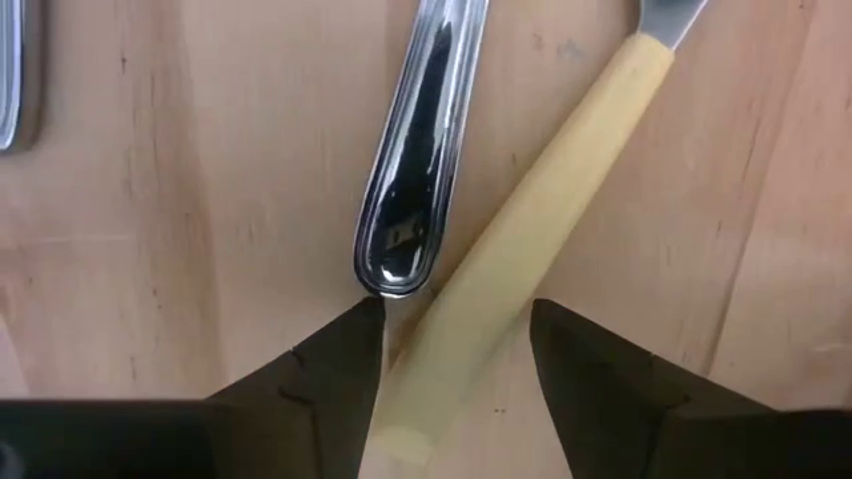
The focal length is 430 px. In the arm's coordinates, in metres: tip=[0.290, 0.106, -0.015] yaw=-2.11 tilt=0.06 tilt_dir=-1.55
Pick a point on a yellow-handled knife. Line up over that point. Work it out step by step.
Yellow-handled knife: pixel (513, 246)
Spot straight below the gripper: (463, 314)
Gap right in the picture: about 0.011 m
Gap up in the picture: about 0.019 m
Picture right, in the arm's axes = (cos(yaw), sin(yaw)) = (cos(-2.11), sin(-2.11)) = (-0.513, -0.858)
Picture up, in the arm's axes = (-sin(yaw), cos(yaw)) = (0.858, -0.513)
Move = gap right * picture right + gap up * picture up = 0.011 * (-0.513, -0.858) + 0.019 * (0.858, -0.513) = (0.011, -0.019) m
New position = tip + move = (0.290, 0.106) + (0.011, -0.019) = (0.301, 0.087) m
Distance to move = sqrt(0.011^2 + (-0.019)^2) = 0.022 m
Lined up before the move (within 0.02 m)? 0.022 >= 0.02, so no
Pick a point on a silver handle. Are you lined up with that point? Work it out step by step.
Silver handle: pixel (416, 186)
Spot straight below the gripper: (463, 314)
Gap right in the picture: about -0.012 m
Gap up in the picture: about 0.034 m
Picture right, in the arm's axes = (cos(yaw), sin(yaw)) = (cos(-2.11), sin(-2.11)) = (-0.513, -0.858)
Picture up, in the arm's axes = (-sin(yaw), cos(yaw)) = (0.858, -0.513)
Move = gap right * picture right + gap up * picture up = -0.012 * (-0.513, -0.858) + 0.034 * (0.858, -0.513) = (0.035, -0.007) m
New position = tip + move = (0.290, 0.106) + (0.035, -0.007) = (0.325, 0.099) m
Distance to move = sqrt(0.035^2 + (-0.007)^2) = 0.036 m
Lined up (within 0.02 m)? 0.036 >= 0.02, so no
